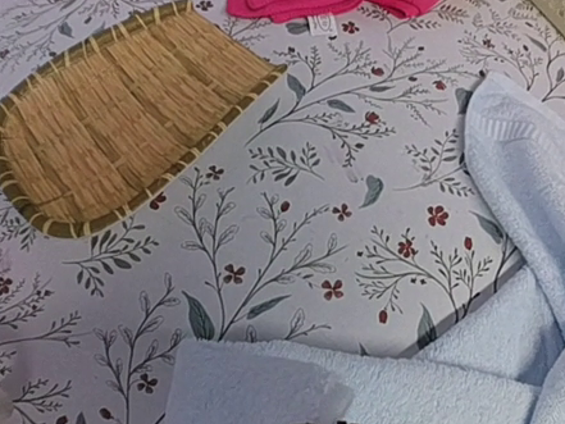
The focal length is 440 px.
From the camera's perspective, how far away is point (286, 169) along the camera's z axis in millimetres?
306

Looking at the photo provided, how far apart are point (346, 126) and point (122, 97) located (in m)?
0.177

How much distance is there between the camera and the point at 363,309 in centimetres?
26.2

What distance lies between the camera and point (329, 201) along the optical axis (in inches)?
11.63

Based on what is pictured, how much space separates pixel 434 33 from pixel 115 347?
15.02 inches

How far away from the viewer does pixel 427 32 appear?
381 millimetres

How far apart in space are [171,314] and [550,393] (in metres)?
0.243

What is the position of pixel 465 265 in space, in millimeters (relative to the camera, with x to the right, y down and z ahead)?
(124, 36, 276)

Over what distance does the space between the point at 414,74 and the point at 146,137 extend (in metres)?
0.227

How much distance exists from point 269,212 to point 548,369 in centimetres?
21.7

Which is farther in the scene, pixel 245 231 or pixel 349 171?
pixel 349 171

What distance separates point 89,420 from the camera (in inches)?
8.92

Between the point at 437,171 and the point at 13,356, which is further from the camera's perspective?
the point at 437,171

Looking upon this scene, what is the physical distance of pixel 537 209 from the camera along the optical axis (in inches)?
11.06

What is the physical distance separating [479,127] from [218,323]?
9.68 inches

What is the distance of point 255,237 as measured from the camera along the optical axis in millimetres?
283

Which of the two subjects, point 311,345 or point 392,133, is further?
point 392,133

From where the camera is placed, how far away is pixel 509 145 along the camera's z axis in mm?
309

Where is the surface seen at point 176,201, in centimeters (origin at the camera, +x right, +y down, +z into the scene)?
(-7.3, -0.7, 29.3)

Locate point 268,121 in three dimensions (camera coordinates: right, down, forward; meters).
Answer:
(-0.011, -0.068, 0.325)

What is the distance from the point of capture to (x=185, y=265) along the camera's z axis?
273mm
